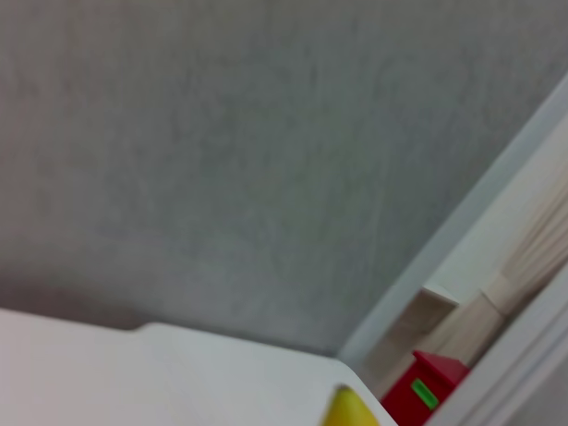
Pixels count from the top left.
How far away does the red box located at (419, 389) sit from the point where this was shot? Round it. Answer in a sentence.
Seen from the camera, the red box located at (419, 389) lies at a depth of 127cm.
How far away does the point at (8, 118) sit from the point where this was shot? Round it. Answer in a sentence.
Seen from the camera, the point at (8, 118) lies at a depth of 40cm.
How far away does the point at (551, 419) sit from the point where this was shot? Round it. Answer in a sentence.
Seen from the camera, the point at (551, 419) lies at a depth of 108cm.
How far away does the point at (235, 219) sit from the point where this was shot? Round it. Answer in a sentence.
Seen from the camera, the point at (235, 219) lies at a depth of 57cm.
How far away does the point at (462, 185) sit from the point where this was shot? Round it. Answer in a sentence.
Seen from the camera, the point at (462, 185) lies at a depth of 72cm.
How far away does the point at (197, 66) sit from the point where this was shot? Round it. Answer in a sentence.
Seen from the camera, the point at (197, 66) lies at a depth of 46cm.
